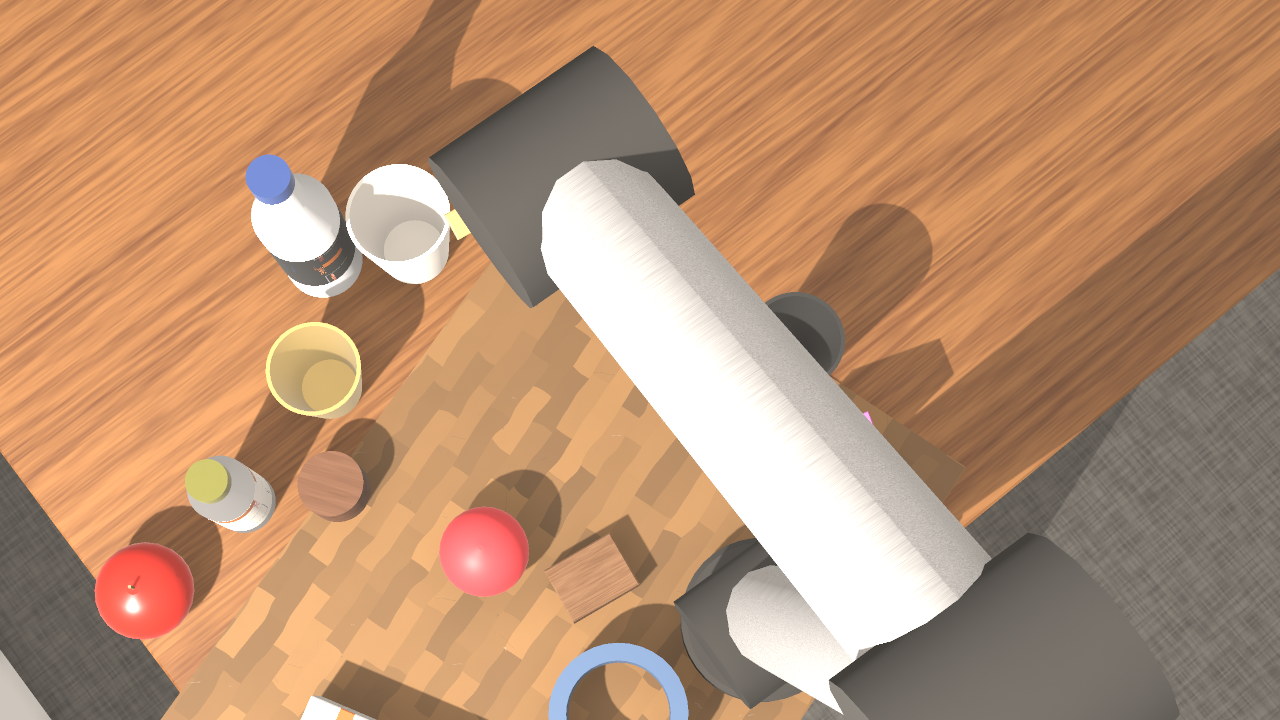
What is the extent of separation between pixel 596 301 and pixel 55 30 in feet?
2.69

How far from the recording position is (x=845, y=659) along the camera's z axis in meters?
0.87

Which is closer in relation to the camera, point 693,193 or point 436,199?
point 693,193

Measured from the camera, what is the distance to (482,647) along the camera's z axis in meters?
1.42

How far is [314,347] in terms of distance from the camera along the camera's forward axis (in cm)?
142.7

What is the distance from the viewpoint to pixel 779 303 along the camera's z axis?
1370 mm

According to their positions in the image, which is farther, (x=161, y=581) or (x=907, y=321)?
(x=907, y=321)

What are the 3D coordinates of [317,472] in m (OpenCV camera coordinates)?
(-0.241, 0.084, 1.403)

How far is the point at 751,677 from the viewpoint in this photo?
1.28 m

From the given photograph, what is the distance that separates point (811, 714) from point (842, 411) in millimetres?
1387

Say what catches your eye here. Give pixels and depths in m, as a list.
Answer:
- block (592, 578): 1.403 m
- cylinder (334, 486): 1.401 m

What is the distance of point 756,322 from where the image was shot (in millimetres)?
830

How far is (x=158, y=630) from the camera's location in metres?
1.38

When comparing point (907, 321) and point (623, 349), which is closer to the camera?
point (623, 349)

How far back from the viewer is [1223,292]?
1.47 metres

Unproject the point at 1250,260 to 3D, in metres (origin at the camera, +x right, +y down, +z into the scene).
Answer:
(0.481, -0.078, 1.478)

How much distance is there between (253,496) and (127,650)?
0.87m

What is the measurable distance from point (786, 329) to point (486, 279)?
662 millimetres
